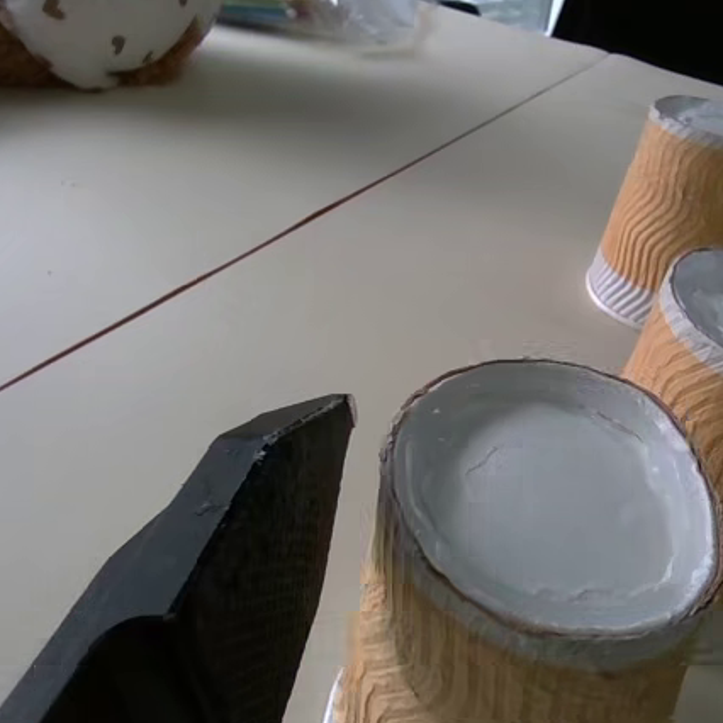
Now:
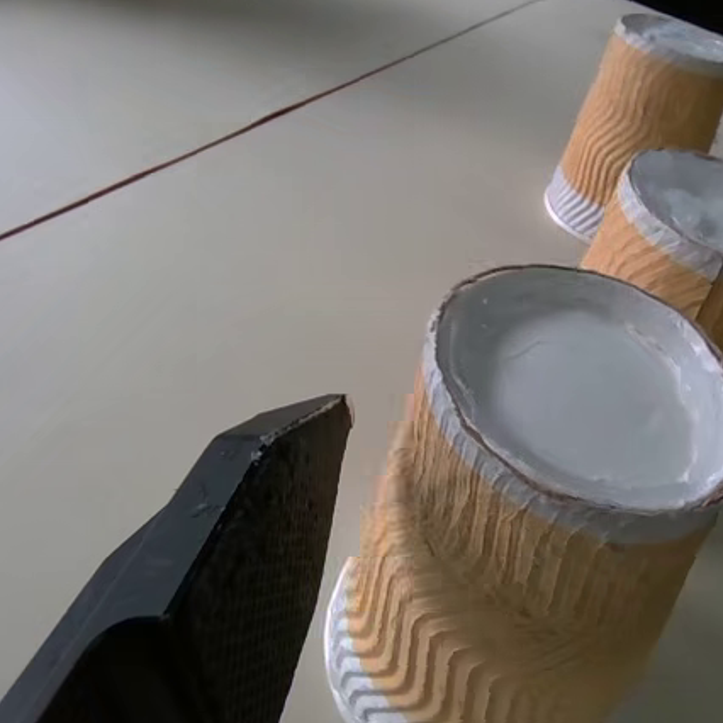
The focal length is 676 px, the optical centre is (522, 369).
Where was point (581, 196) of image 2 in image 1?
[623, 279]
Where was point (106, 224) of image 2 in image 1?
[149, 340]
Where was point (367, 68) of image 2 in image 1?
[405, 160]
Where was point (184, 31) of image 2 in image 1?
[230, 137]
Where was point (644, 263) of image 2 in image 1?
[693, 380]
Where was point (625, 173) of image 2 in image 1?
[667, 278]
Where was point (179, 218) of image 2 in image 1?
[220, 328]
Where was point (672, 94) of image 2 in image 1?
[712, 176]
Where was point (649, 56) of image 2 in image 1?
[686, 141]
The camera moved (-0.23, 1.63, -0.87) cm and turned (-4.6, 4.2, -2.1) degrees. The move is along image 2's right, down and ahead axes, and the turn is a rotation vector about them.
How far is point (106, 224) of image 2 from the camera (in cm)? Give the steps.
Same point in image 1: (149, 340)
Lens distortion: small
With the camera's turn undone = (149, 340) rotated by (4.6, -4.2, 2.1) degrees = (81, 267)
Shift in y = 267 − 224 = 43 px
Pixels from centre = 267 − 369 = -102 px
Depth = (focal length × move down − pixels from centre × move ahead) ÷ shift = (676 × 1.63 − (-102) × (-0.87)) ÷ 43 = (1101.88 − 88.74) ÷ 43 = 1013.14 ÷ 43 = 23.6 cm
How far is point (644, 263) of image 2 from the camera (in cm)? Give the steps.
Same point in image 1: (693, 380)
Lens distortion: small
With the camera's turn undone = (693, 380) rotated by (4.6, -4.2, 2.1) degrees = (642, 331)
Shift in y = 331 − 263 = 68 px
Pixels from centre = 331 − 369 = -38 px
Depth = (focal length × move down − pixels from centre × move ahead) ÷ shift = (676 × 1.63 − (-38) × (-0.87)) ÷ 68 = (1101.88 − 33.06) ÷ 68 = 1068.82 ÷ 68 = 15.7 cm
